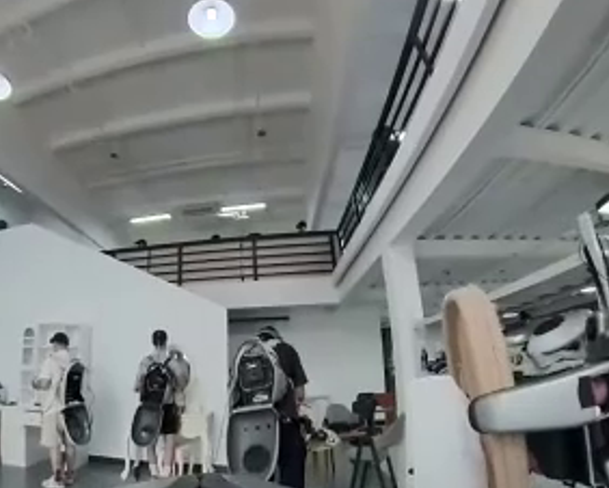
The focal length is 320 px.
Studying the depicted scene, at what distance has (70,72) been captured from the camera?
4.511 metres

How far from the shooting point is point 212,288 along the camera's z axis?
212.20 inches

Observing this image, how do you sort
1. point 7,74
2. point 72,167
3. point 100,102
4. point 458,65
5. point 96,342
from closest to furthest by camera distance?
point 458,65, point 96,342, point 7,74, point 100,102, point 72,167

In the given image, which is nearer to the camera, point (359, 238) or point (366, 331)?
point (359, 238)

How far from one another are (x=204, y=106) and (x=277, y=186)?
3.104 meters

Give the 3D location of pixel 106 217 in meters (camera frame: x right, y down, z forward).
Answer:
(-5.347, -0.951, 7.988)

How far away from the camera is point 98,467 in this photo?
2.752m

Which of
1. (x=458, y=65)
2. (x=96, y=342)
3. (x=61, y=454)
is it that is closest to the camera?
(x=458, y=65)

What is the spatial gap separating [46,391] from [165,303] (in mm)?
1821

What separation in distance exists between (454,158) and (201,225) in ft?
25.687

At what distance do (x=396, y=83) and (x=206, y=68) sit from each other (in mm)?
3702

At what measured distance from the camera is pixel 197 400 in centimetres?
334.8

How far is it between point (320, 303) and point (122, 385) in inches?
135.72

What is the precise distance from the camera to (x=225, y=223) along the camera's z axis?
29.989 ft

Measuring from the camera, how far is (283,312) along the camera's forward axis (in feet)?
20.140

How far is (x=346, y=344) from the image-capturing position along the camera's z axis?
20.524ft

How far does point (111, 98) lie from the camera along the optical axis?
5336 millimetres

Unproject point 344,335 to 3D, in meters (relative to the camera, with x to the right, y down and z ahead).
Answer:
(0.820, 1.745, 6.312)

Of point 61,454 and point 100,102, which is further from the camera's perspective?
point 100,102

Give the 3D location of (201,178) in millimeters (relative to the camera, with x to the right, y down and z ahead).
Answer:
(-2433, -1685, 7817)

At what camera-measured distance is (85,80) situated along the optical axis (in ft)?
15.840

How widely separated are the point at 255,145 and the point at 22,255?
5219mm

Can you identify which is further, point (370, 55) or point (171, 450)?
point (370, 55)
